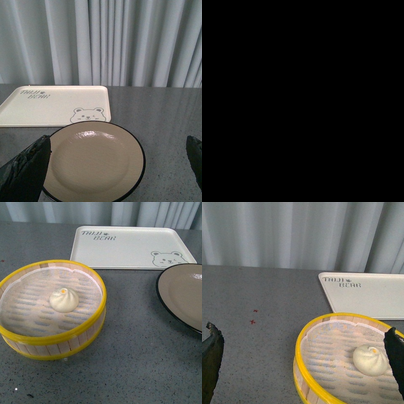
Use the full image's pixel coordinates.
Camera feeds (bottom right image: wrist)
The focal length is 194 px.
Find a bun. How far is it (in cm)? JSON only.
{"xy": [371, 360], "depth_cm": 33.1}
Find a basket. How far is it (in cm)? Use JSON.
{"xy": [300, 360], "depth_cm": 29.3}
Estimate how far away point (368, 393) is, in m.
0.32
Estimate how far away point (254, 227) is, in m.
0.69
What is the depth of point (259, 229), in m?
0.71
